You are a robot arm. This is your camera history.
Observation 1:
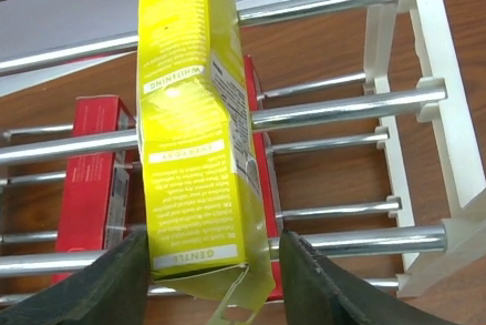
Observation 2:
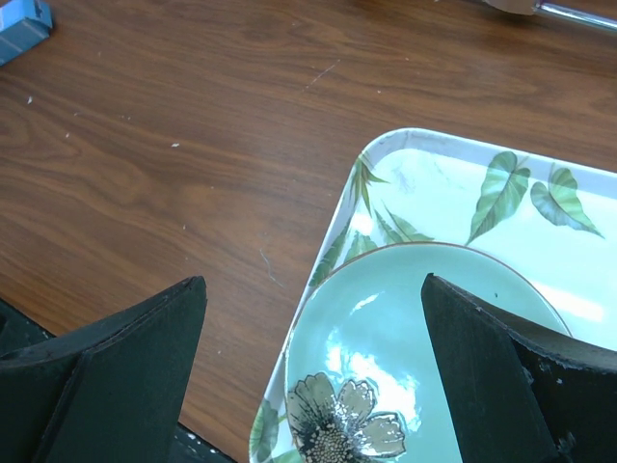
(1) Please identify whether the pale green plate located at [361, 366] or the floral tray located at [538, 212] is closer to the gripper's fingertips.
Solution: The pale green plate.
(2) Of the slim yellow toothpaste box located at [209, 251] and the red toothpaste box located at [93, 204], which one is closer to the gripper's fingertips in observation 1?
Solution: The slim yellow toothpaste box.
